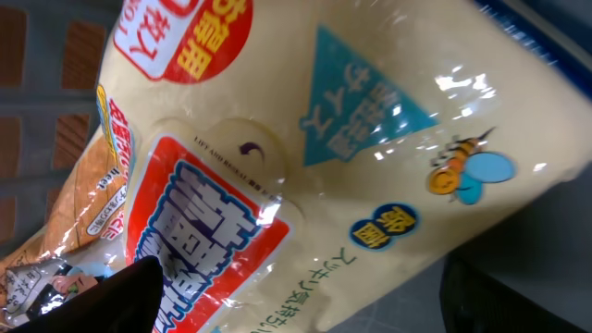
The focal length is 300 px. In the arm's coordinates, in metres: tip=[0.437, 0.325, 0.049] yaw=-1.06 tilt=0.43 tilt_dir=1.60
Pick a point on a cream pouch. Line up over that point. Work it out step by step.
Cream pouch: at (371, 185)
Going straight down, the gripper lands at: (294, 273)
Error right in the picture ~ 0.022 m
Error up in the picture ~ 0.033 m
Picture right, in the arm's axes = (cos(yaw), sin(yaw)) = (cos(-1.06), sin(-1.06)) = (0.489, -0.872)
Picture up, in the arm's axes = (-sin(yaw), cos(yaw)) = (0.872, 0.489)
Move = error right * picture right + error up * picture up = 0.022 * (0.489, -0.872) + 0.033 * (0.872, 0.489) = (0.040, -0.003) m
Goal = tip + move = (0.437, 0.325) + (0.040, -0.003) = (0.477, 0.322) m
Length of the move = sqrt(0.040**2 + (-0.003)**2) = 0.040 m
Already lined up (within 0.02 m)? 0.040 >= 0.02, so no
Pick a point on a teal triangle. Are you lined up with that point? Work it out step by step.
Teal triangle: at (360, 102)
Going straight down, the gripper lands at: (294, 273)
Error right in the picture ~ 0.019 m
Error up in the picture ~ 0.054 m
Picture right, in the arm's axes = (cos(yaw), sin(yaw)) = (cos(-1.06), sin(-1.06)) = (0.489, -0.872)
Picture up, in the arm's axes = (-sin(yaw), cos(yaw)) = (0.872, 0.489)
Move = error right * picture right + error up * picture up = 0.019 * (0.489, -0.872) + 0.054 * (0.872, 0.489) = (0.056, 0.010) m
Goal = tip + move = (0.437, 0.325) + (0.056, 0.010) = (0.493, 0.335) m
Length of the move = sqrt(0.056**2 + 0.010**2) = 0.057 m
Lined up (within 0.02 m)? 0.057 >= 0.02, so no
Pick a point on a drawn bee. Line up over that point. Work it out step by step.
Drawn bee: at (467, 171)
Going straight down, the gripper lands at: (294, 273)
Error right in the picture ~ 0.043 m
Error up in the picture ~ 0.039 m
Picture right, in the arm's axes = (cos(yaw), sin(yaw)) = (cos(-1.06), sin(-1.06)) = (0.489, -0.872)
Picture up, in the arm's axes = (-sin(yaw), cos(yaw)) = (0.872, 0.489)
Move = error right * picture right + error up * picture up = 0.043 * (0.489, -0.872) + 0.039 * (0.872, 0.489) = (0.055, -0.018) m
Goal = tip + move = (0.437, 0.325) + (0.055, -0.018) = (0.492, 0.307) m
Length of the move = sqrt(0.055**2 + (-0.018)**2) = 0.058 m
Already lined up (within 0.02 m)? 0.058 >= 0.02, so no
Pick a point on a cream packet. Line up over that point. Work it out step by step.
Cream packet: at (371, 166)
Going straight down, the gripper lands at: (294, 273)
Error right in the picture ~ 0.022 m
Error up in the picture ~ 0.038 m
Picture right, in the arm's axes = (cos(yaw), sin(yaw)) = (cos(-1.06), sin(-1.06)) = (0.489, -0.872)
Picture up, in the arm's axes = (-sin(yaw), cos(yaw)) = (0.872, 0.489)
Move = error right * picture right + error up * picture up = 0.022 * (0.489, -0.872) + 0.038 * (0.872, 0.489) = (0.044, -0.001) m
Goal = tip + move = (0.437, 0.325) + (0.044, -0.001) = (0.481, 0.324) m
Length of the move = sqrt(0.044**2 + (-0.001)**2) = 0.044 m
Already lined up (within 0.02 m)? 0.044 >= 0.02, so no
